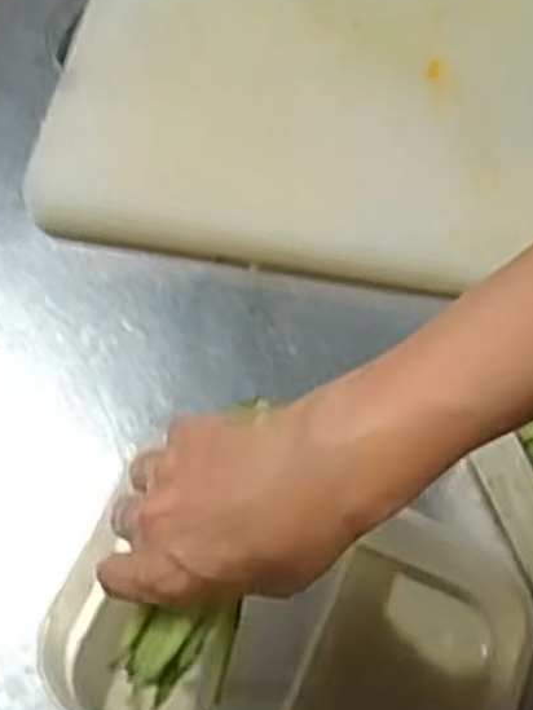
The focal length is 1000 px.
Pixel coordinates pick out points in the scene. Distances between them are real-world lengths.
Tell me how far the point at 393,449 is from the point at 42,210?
33.8 centimetres

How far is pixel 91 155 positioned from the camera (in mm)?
615

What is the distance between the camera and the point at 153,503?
37.7 centimetres

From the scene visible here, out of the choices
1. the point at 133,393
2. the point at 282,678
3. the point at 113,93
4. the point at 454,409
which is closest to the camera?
the point at 454,409

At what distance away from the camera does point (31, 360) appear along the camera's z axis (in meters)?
0.563

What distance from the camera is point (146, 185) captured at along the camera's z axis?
609mm

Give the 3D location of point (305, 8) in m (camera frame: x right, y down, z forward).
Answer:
(0.027, -0.239, 0.670)

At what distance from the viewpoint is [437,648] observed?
1.633ft

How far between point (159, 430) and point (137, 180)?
0.528ft

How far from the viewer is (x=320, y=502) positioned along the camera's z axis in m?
0.346

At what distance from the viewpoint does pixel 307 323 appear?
578 millimetres

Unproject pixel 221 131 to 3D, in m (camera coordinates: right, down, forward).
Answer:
(-0.029, -0.143, 0.630)

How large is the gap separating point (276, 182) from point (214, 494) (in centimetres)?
30.1

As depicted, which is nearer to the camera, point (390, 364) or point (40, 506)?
point (390, 364)

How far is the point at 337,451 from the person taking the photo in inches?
13.67

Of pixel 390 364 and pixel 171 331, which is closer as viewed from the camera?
pixel 390 364

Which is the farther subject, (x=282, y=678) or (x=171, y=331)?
(x=171, y=331)

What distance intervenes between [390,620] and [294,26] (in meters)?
0.391

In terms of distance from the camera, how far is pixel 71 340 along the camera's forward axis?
571 mm

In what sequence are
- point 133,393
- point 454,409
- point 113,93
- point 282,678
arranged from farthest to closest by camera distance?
point 113,93
point 133,393
point 282,678
point 454,409

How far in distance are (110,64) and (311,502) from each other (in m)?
0.397

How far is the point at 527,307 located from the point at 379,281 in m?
0.255

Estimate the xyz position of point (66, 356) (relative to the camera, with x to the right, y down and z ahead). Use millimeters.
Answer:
(-112, 0, 566)
